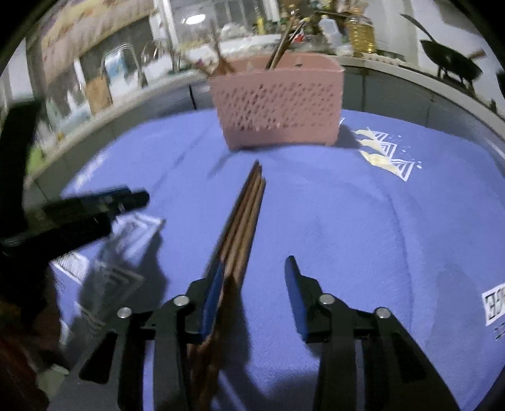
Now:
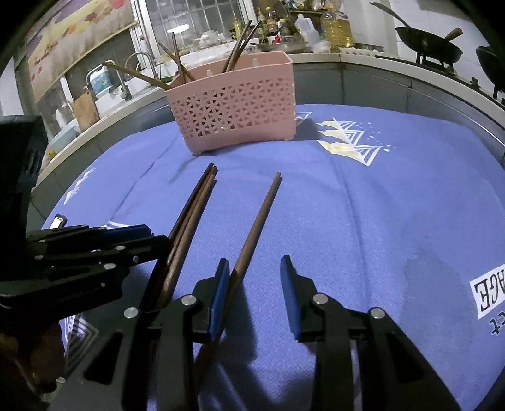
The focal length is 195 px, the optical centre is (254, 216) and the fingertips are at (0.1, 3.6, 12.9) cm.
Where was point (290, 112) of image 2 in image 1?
[336, 119]
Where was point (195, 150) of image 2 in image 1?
[234, 146]
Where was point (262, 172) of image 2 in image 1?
[309, 178]
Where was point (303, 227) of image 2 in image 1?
[352, 236]
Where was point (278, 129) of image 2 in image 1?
[322, 134]
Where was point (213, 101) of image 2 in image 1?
[260, 97]
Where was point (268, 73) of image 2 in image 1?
[319, 77]
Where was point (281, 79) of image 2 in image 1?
[331, 85]
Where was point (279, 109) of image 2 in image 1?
[326, 114]
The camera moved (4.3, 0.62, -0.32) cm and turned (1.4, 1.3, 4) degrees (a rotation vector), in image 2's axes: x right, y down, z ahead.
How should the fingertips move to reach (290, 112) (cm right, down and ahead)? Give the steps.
Same point in image 1: (336, 119)
Lens distortion: too large to triangulate
Depth ≈ 21.4 cm
Right of the camera ≈ 4.5 cm
Down from the camera ≈ -12.9 cm
Offset = (right, down, depth) - fingertips = (4.5, -12.9, 21.4) - (0.1, 3.6, 12.9) = (4.4, -16.5, 8.5) cm
Between the fingers? no
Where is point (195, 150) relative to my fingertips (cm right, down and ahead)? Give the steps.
Same point in image 1: (234, 146)
Lens distortion: too large to triangulate
Depth ≈ 25.5 cm
Right of the camera ≈ -8.3 cm
Down from the camera ≈ -9.3 cm
Offset = (right, down, depth) - fingertips = (-8.3, -9.3, 25.5) - (0.1, 3.6, 12.9) = (-8.4, -12.9, 12.6) cm
Between the fingers? no
